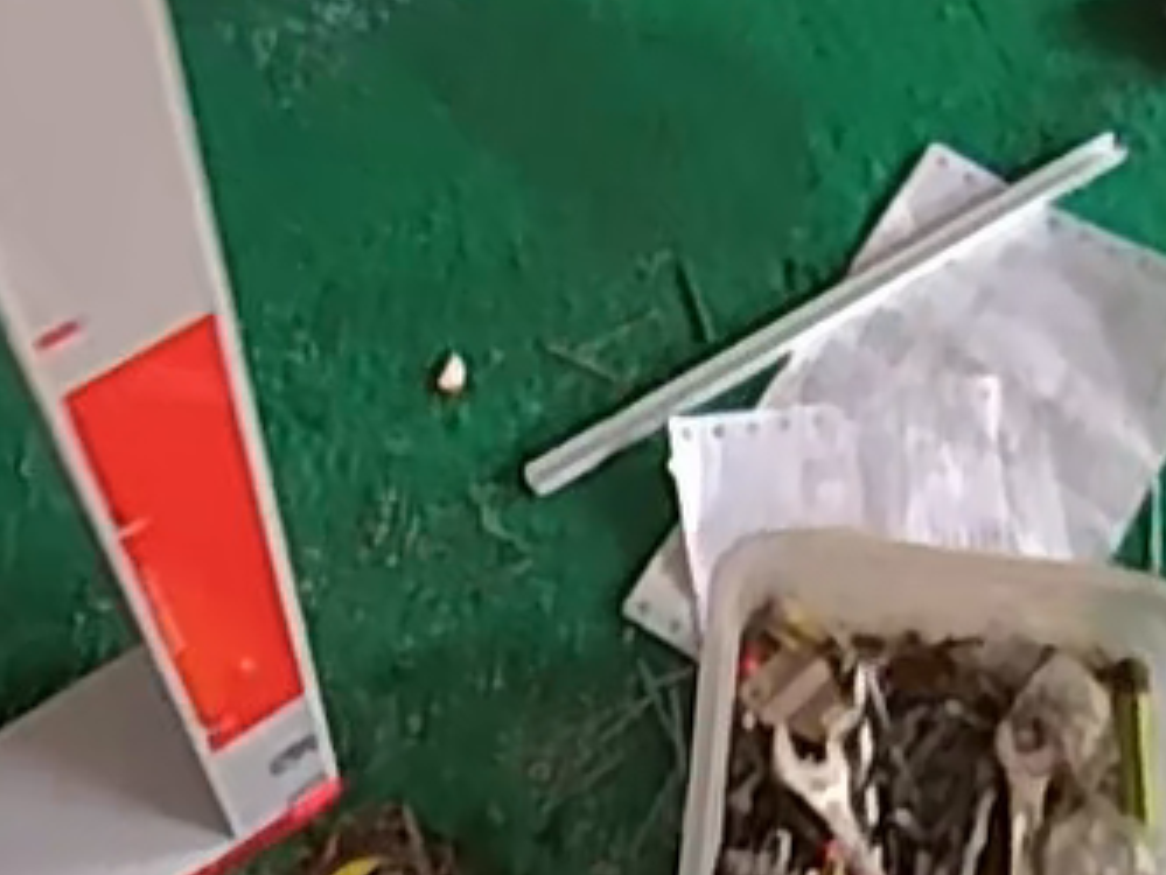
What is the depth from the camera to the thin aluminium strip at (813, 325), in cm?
80.6
